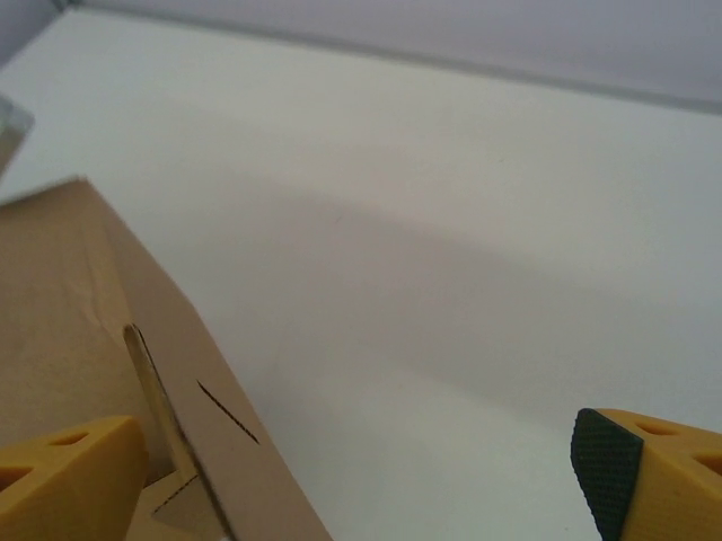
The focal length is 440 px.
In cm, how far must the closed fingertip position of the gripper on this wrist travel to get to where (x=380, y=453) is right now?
23.4

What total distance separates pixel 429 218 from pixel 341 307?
116 mm

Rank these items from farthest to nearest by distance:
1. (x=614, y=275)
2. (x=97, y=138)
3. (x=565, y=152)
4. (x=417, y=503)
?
(x=97, y=138) → (x=565, y=152) → (x=614, y=275) → (x=417, y=503)

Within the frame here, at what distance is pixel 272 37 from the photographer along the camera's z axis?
0.567 meters

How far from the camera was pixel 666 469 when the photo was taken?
0.068 m

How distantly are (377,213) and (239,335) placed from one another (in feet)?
0.536

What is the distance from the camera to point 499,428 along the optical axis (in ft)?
1.012

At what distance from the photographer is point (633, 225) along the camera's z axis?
0.378 meters

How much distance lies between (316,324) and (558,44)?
0.382 meters

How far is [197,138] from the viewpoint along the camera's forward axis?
484mm

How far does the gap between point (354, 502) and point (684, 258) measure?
0.323m

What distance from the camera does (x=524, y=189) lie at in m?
0.408

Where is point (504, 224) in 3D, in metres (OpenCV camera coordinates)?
(0.126, -0.040, 0.391)

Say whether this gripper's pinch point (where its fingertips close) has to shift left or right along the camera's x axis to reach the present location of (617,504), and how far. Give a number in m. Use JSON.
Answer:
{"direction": "right", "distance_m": 0.046}

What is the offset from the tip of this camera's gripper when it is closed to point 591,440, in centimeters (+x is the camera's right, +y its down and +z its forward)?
(4.5, -0.1, -0.5)

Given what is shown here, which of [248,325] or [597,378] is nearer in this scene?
[597,378]

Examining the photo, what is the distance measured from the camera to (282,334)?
0.359 meters

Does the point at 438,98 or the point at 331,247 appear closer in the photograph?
the point at 331,247

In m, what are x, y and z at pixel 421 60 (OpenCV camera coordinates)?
(0.069, -0.249, 0.521)

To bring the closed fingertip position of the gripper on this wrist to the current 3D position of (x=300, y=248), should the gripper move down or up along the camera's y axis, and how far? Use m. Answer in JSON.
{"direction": "up", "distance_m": 0.055}

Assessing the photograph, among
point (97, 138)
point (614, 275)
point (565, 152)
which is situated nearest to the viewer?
point (614, 275)

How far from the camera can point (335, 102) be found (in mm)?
493

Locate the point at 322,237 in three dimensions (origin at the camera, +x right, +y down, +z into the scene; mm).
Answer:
(-37, -30, 402)

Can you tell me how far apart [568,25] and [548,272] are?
26.2 cm

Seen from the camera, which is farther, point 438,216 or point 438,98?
point 438,98

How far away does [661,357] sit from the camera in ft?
1.054

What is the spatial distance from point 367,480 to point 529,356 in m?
0.149
